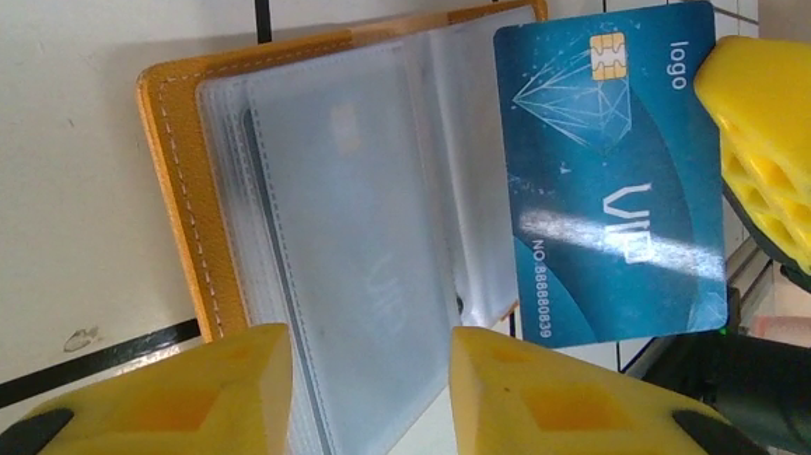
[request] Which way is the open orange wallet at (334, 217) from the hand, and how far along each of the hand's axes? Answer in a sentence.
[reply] Move the gripper 0.7 cm left, 0.4 cm up and 3.6 cm forward.
